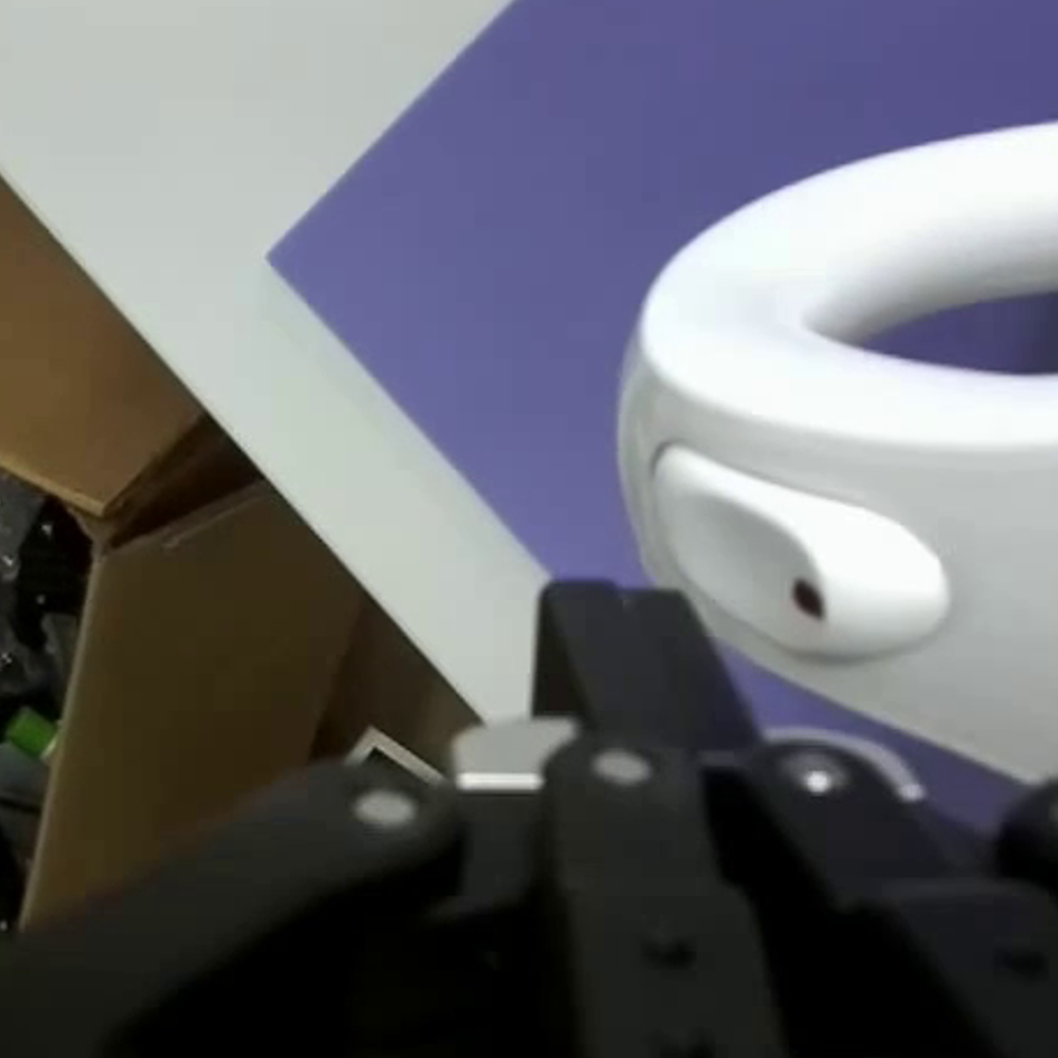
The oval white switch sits one hundred seventy-two millimetres from the camera.
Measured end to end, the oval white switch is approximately thirty-three millimetres.
